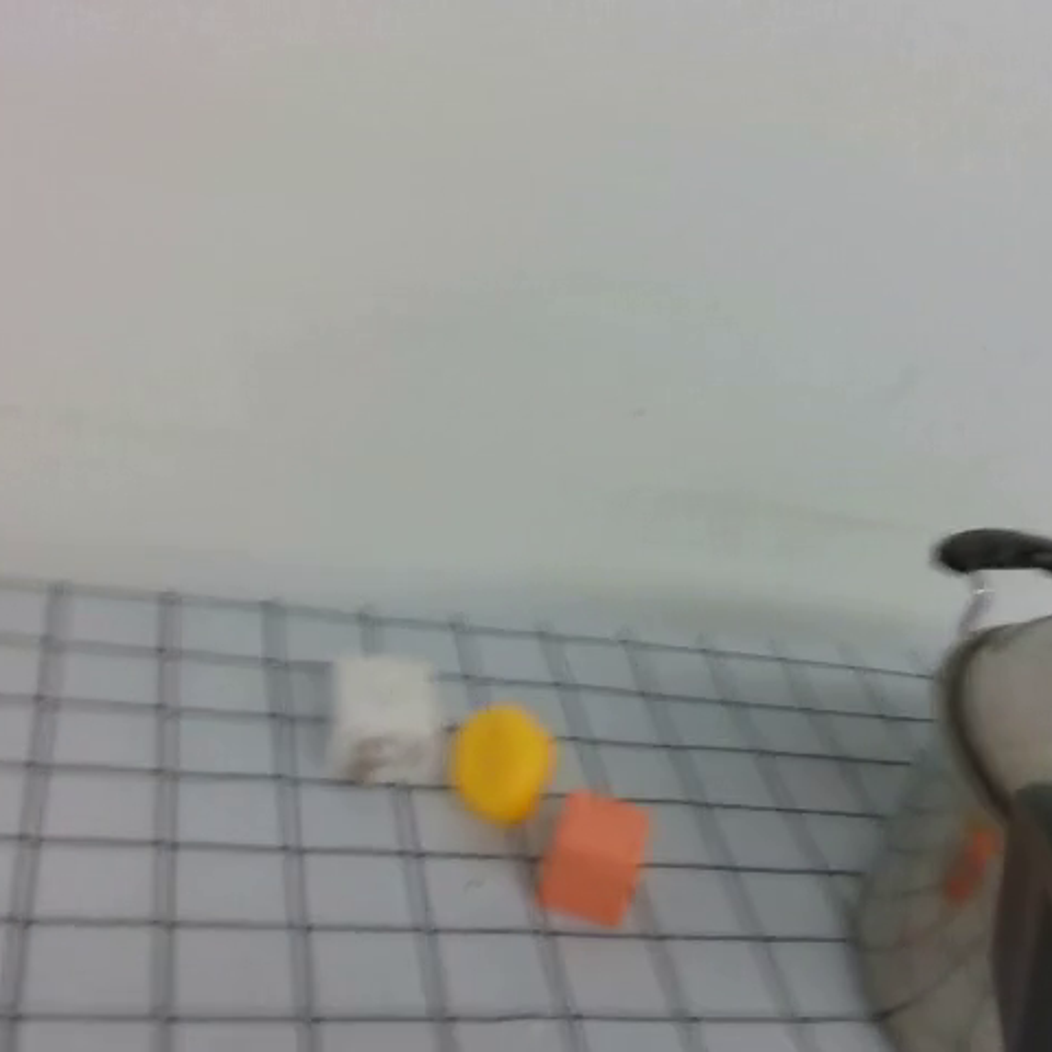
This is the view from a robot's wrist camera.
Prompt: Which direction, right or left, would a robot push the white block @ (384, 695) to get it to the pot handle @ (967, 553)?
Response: right

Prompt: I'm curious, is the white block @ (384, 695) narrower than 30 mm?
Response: No.

